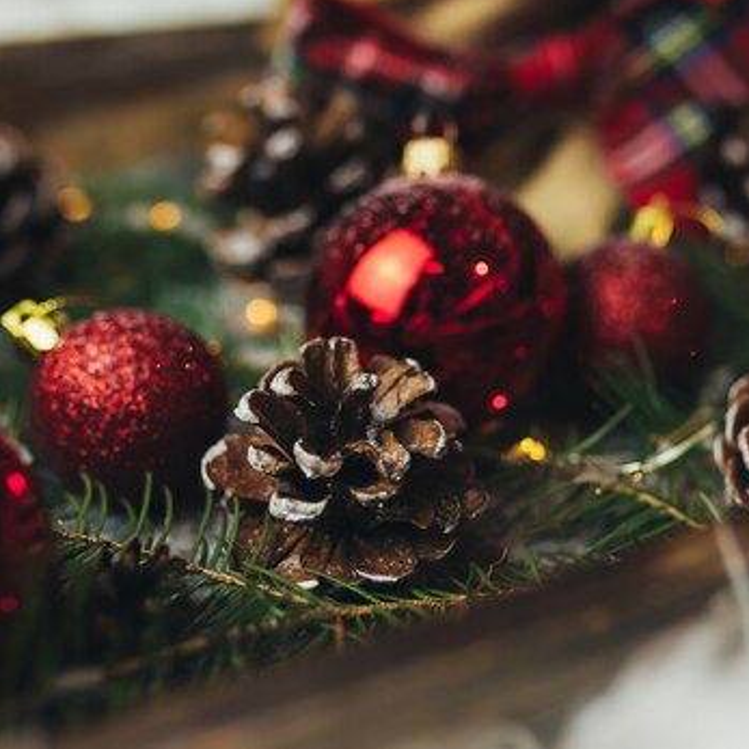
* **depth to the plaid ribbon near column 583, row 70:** 53.1 cm
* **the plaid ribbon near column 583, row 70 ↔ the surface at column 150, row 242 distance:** 13.6 cm
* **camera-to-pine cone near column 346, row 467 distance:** 38.8 cm
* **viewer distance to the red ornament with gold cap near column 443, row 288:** 40.7 cm
